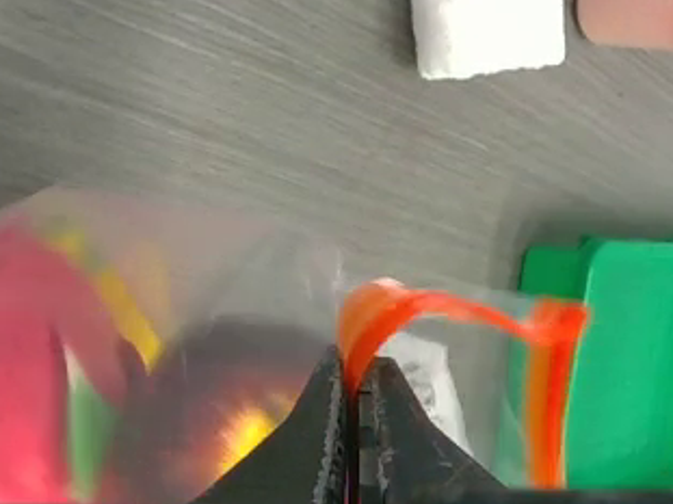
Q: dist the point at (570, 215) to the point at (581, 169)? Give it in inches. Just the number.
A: 1.3
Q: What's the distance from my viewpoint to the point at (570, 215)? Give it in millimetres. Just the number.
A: 589
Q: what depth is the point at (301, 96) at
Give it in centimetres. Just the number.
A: 41.9
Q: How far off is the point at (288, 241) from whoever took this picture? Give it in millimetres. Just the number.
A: 423
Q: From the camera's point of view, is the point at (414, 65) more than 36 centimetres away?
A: yes
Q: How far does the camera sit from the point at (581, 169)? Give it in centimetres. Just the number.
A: 58.6
